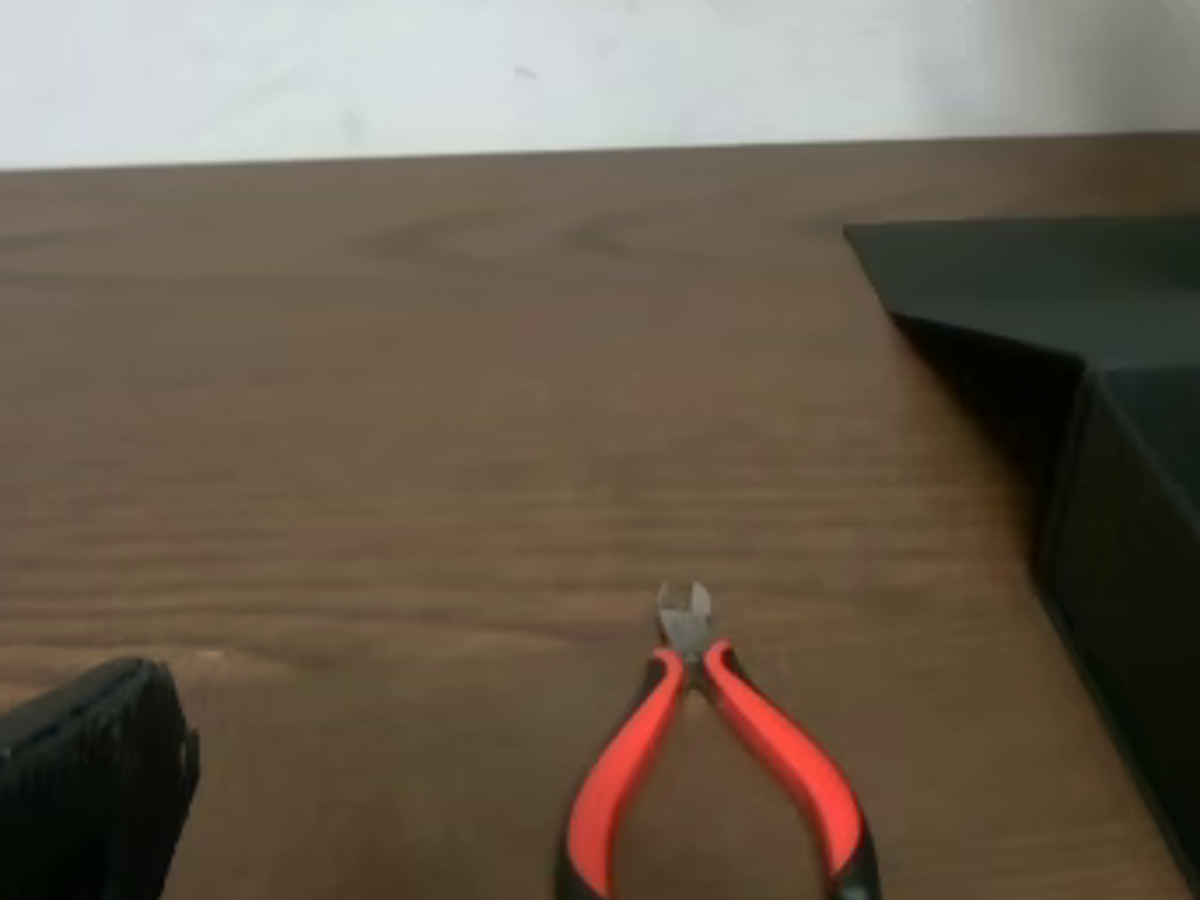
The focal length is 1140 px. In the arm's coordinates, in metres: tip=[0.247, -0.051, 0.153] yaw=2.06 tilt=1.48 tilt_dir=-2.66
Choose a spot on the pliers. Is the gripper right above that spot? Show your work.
Pliers: pixel (694, 660)
Where the gripper would land: below the image
Error right in the image: about -0.007 m
Error up in the image: about 0.159 m
Image right, in the arm's axes = (cos(yaw), sin(yaw)) = (cos(2.06), sin(2.06)) = (-0.470, 0.883)
Image up, in the arm's axes = (-sin(yaw), cos(yaw)) = (-0.883, -0.470)
Move = error right * image right + error up * image up = -0.007 * (-0.470, 0.883) + 0.159 * (-0.883, -0.470) = (-0.137, -0.081) m
Goal = tip + move = (0.247, -0.051) + (-0.137, -0.081) = (0.110, -0.132) m
Length of the move = sqrt((-0.137)^2 + (-0.081)^2) = 0.159 m
Lined up (within 0.02 m)? 0.159 >= 0.02, so no
